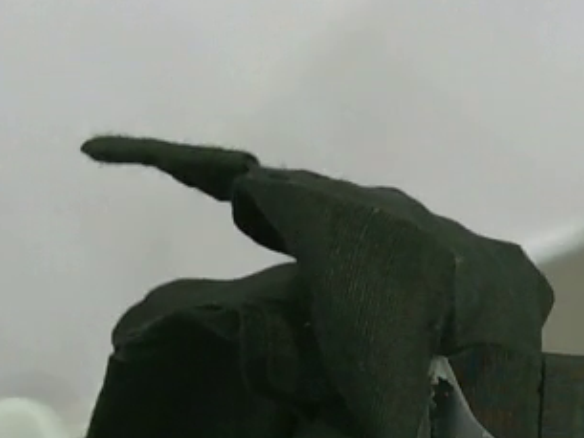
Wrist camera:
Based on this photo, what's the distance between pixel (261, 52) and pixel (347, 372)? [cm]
around 53.0 cm
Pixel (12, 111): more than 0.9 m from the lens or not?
no
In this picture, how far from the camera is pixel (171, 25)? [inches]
around 22.3 in
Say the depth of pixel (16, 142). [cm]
around 56.8 cm
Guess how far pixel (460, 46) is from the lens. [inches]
around 28.3 in
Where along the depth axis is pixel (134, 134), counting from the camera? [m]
around 0.611 m
